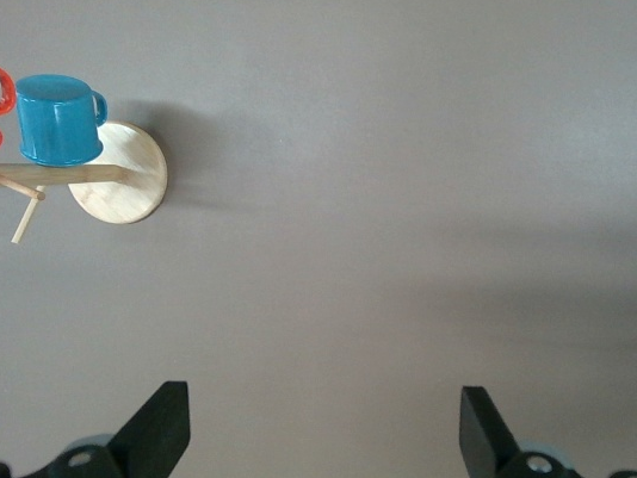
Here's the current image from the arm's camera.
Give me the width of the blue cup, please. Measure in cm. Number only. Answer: 8.3
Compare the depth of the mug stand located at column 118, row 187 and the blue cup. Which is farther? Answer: mug stand
